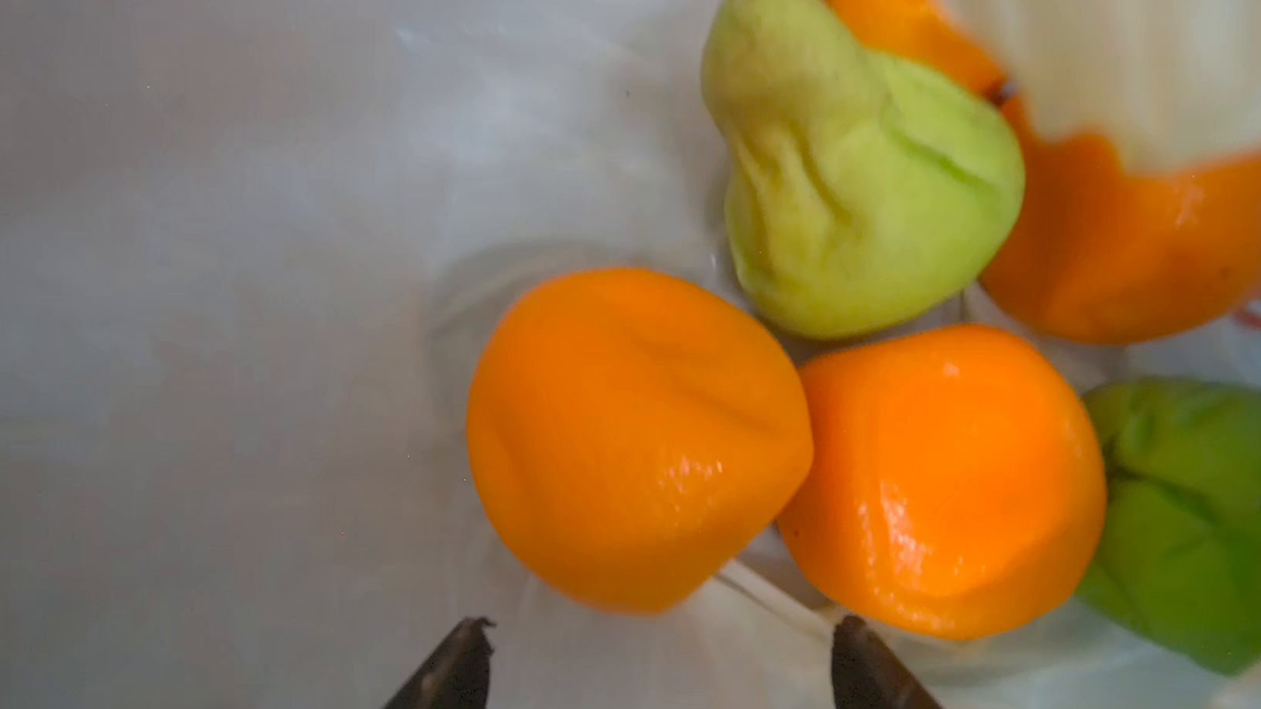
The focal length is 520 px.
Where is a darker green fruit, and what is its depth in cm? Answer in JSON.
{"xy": [1257, 516], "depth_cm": 10.6}
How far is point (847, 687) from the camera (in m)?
0.091
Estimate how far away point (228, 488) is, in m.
0.148
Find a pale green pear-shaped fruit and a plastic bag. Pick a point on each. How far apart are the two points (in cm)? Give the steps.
Pale green pear-shaped fruit: at (846, 168), depth ~ 11.5 cm
Plastic bag: at (177, 299), depth ~ 15.5 cm
Offset across the image ~ 18.6 cm
Depth offset = 15.5 - 11.5 = 4.0 cm
Total distance = sqrt(offset across the image**2 + depth offset**2) = sqrt(18.6**2 + 4.0**2) = 19.0 cm
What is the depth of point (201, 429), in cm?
15.0
